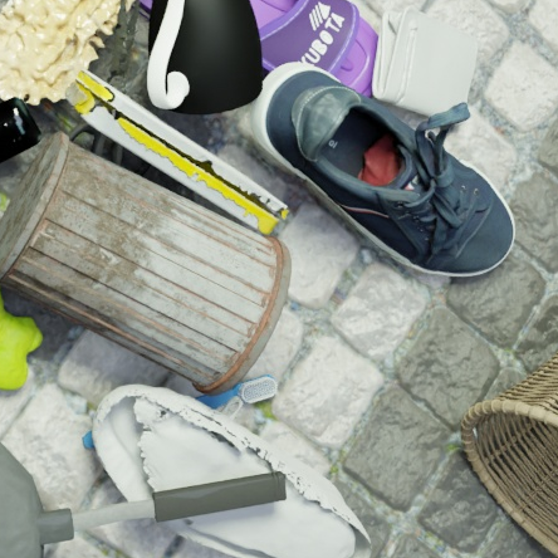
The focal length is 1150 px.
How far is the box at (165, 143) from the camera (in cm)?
87.6
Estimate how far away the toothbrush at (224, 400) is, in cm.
92.5
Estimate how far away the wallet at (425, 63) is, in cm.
98.8
